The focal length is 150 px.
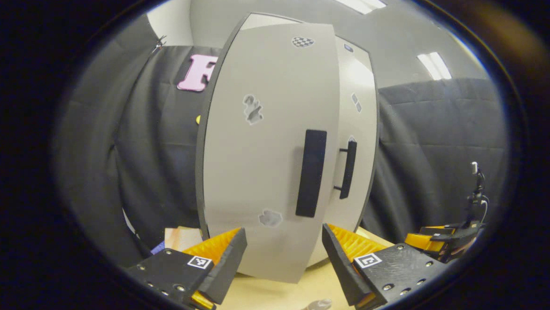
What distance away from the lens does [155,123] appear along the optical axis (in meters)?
0.63

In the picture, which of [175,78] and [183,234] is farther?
[175,78]

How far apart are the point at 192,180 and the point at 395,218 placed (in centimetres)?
136.3

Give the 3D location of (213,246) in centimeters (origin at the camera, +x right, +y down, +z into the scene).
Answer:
(-5.0, 8.4, 9.3)

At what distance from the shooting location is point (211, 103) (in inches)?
10.96

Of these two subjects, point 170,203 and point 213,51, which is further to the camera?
point 213,51

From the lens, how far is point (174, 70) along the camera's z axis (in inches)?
25.95

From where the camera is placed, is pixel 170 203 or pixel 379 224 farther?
pixel 379 224

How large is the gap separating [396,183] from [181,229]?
1.38 meters

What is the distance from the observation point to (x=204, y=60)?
74.5 cm

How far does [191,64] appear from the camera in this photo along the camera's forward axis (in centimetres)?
70.9

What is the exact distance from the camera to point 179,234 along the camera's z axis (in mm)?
496

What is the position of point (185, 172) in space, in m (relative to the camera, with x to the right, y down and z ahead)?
(-0.491, 0.112, 0.712)

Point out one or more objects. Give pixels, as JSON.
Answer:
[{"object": "clear plastic bottle", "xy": [314, 308]}]

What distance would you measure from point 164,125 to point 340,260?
924 millimetres

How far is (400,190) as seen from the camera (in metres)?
0.78

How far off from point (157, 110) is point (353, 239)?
98.9 cm

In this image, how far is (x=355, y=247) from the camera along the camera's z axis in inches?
3.18
